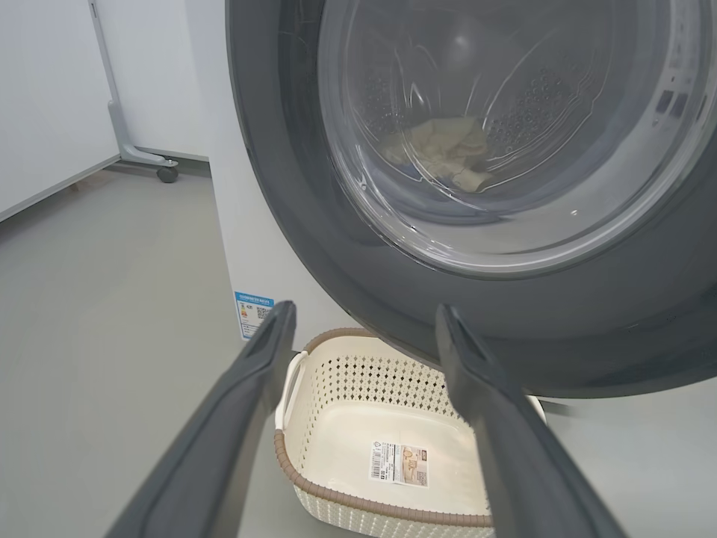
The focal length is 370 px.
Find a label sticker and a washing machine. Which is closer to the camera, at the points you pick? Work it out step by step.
Label sticker: pixel (399, 460), depth: about 50.3 cm
Washing machine: pixel (542, 163), depth: about 38.9 cm
Comparison: 38.9 < 50.3
Answer: washing machine
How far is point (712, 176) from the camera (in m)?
0.304
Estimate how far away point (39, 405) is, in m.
0.550
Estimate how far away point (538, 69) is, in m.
0.341
